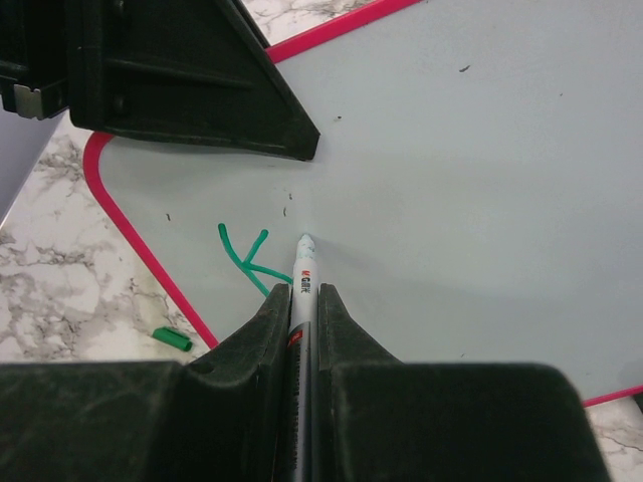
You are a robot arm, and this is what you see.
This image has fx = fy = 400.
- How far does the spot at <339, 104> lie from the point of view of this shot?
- 15.8 cm
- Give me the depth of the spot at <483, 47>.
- 14.6 cm
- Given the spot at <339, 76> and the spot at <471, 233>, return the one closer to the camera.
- the spot at <339, 76>
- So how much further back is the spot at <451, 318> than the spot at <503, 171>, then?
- 4.9 cm
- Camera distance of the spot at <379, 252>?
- 19.7 cm
